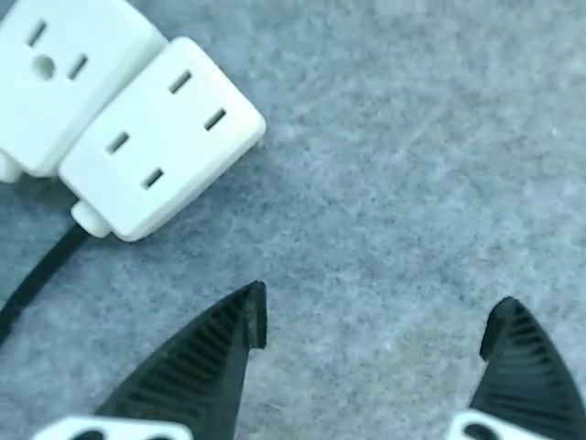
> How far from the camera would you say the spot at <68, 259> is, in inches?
4.8 inches
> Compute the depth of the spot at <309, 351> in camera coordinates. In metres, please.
0.125 metres
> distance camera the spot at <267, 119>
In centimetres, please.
11.8 centimetres
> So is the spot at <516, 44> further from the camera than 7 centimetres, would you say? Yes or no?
Yes
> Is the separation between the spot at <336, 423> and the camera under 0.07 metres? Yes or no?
No
